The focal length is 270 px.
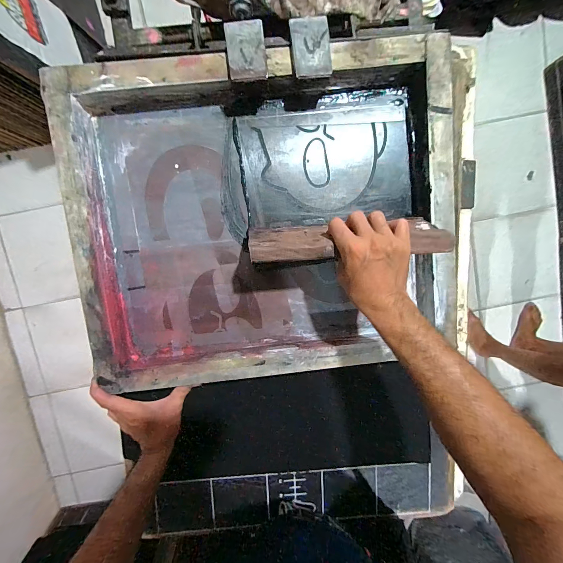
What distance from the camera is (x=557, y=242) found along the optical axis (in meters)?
1.23

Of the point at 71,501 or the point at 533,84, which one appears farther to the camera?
the point at 71,501

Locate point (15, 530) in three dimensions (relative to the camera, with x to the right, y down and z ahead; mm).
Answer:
(-1108, 1039, 1102)

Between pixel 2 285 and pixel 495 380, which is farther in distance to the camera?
pixel 495 380

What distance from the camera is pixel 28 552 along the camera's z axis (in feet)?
3.63

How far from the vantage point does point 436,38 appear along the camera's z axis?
399mm

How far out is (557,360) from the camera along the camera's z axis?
912mm

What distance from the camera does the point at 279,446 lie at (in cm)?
50.4

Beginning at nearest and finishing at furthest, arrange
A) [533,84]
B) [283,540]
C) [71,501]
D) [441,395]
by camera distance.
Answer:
[441,395], [283,540], [533,84], [71,501]

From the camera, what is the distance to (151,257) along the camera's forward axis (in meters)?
0.44

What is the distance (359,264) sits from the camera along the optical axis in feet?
1.07

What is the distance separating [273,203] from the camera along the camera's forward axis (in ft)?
1.47

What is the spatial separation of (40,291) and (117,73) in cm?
131.1

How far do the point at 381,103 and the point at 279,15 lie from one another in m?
0.19

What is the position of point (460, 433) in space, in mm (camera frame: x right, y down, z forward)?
(178, 152, 269)

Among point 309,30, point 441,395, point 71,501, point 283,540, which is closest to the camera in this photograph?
point 441,395

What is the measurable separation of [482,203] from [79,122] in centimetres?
145.2

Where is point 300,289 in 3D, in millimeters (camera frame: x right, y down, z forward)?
(32, 14, 460)

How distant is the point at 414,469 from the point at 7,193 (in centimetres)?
171.9

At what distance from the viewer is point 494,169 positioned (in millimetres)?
1183

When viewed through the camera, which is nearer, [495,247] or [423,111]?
[423,111]

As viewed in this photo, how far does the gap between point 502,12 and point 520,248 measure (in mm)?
943

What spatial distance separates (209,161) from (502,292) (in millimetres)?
1385
